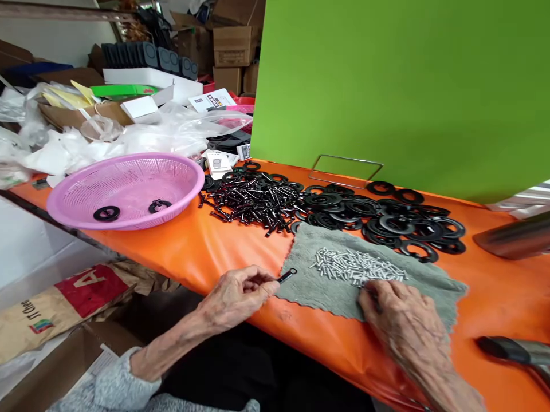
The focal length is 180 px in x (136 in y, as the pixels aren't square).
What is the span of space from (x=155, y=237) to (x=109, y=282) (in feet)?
1.363

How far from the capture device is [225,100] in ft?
2.641

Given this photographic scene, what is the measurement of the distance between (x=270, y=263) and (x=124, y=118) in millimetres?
759

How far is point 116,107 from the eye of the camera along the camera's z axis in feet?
1.511

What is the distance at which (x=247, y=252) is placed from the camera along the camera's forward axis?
35.2 centimetres

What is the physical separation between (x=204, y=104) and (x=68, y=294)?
1.066m

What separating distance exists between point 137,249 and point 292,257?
0.311 m

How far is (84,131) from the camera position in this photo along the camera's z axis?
403 millimetres

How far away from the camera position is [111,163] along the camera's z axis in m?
0.362

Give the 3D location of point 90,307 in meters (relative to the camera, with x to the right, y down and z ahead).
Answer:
(-0.543, 0.417, 0.399)

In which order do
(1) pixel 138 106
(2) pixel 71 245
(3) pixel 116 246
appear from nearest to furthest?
(3) pixel 116 246 < (1) pixel 138 106 < (2) pixel 71 245

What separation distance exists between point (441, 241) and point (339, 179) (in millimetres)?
269

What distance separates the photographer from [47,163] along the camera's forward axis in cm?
37.9

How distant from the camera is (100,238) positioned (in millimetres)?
311

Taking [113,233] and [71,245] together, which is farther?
[71,245]

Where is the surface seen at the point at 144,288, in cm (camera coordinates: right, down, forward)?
(-46.9, 40.9, 54.8)

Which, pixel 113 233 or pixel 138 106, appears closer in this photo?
pixel 113 233

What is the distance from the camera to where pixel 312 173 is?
0.608m

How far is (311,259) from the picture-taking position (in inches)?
14.34

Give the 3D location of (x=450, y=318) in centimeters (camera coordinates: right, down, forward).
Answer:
(23.5, 21.3, 34.5)

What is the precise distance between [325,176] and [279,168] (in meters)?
0.135

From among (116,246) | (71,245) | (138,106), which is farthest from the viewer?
(71,245)

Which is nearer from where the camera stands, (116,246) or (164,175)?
(116,246)
